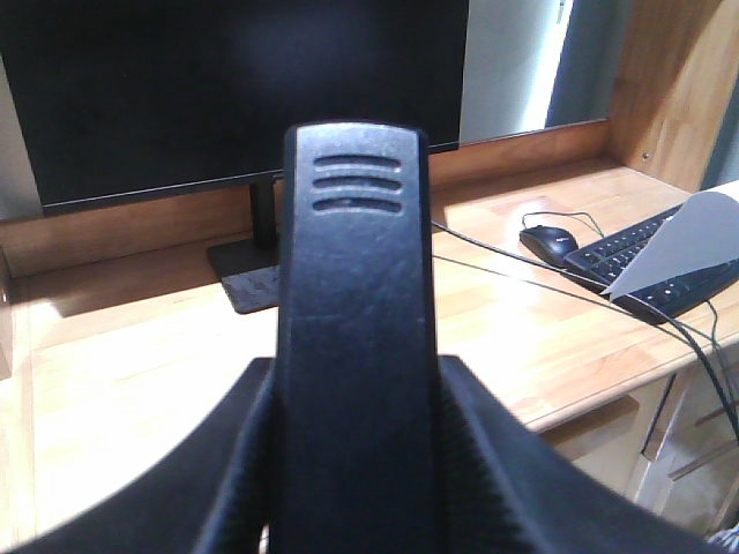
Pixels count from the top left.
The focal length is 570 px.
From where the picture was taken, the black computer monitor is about 0.589 meters away.
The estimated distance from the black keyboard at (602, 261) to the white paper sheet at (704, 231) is 0.485 meters.
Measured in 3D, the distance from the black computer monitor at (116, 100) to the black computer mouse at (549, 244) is 0.603 meters.
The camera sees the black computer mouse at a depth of 0.835 meters.
